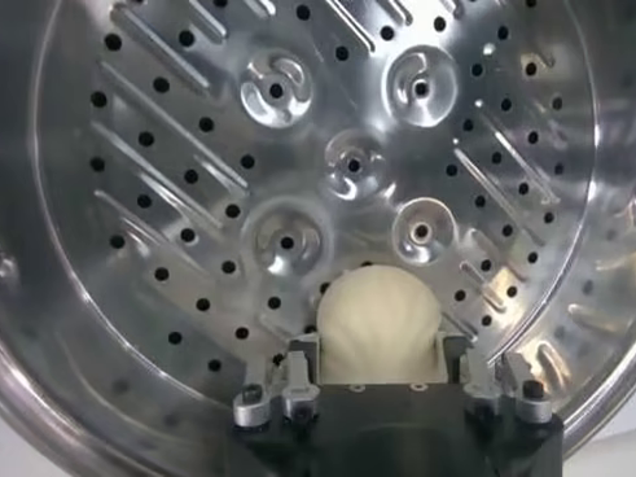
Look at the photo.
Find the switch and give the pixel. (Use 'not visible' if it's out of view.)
not visible
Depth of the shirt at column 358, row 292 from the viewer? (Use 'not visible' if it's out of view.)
not visible
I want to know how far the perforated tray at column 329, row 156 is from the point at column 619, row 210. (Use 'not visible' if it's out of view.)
~16.0 cm
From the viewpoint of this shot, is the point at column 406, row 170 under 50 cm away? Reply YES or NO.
YES
